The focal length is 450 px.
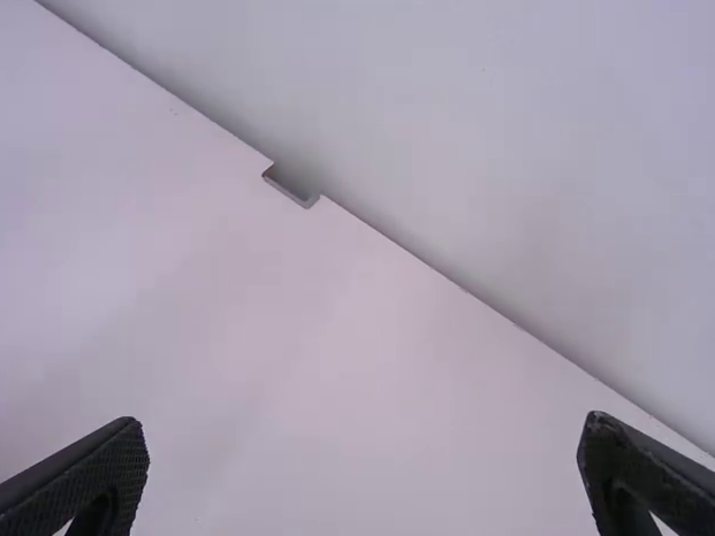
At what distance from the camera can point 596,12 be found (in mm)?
295

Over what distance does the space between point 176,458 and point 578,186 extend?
1.227ft

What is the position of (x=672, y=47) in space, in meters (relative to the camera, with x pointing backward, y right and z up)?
(-0.287, 0.201, 0.141)

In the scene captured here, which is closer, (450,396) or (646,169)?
(646,169)

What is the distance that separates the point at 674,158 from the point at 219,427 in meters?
0.387

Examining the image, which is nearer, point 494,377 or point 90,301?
point 90,301

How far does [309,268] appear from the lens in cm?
43.9

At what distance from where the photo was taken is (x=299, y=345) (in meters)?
0.390

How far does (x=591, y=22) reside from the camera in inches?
11.80

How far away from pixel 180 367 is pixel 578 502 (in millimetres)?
357

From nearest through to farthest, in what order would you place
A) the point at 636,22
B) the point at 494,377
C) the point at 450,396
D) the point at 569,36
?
the point at 636,22, the point at 569,36, the point at 450,396, the point at 494,377

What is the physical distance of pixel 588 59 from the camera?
0.313 meters

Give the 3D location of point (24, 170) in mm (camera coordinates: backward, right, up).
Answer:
(-399, -296, 87)

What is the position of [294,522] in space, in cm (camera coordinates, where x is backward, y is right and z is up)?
(-31.3, -4.4, -17.9)

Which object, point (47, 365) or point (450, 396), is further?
point (450, 396)

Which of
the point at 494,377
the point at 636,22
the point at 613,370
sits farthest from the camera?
the point at 613,370

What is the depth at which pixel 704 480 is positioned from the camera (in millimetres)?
63

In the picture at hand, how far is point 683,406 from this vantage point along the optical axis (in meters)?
0.462

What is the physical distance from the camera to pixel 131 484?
0.293 ft

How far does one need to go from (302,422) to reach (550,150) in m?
0.296

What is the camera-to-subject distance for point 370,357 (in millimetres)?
405

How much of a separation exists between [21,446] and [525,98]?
0.432 meters

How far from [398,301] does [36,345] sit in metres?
0.303
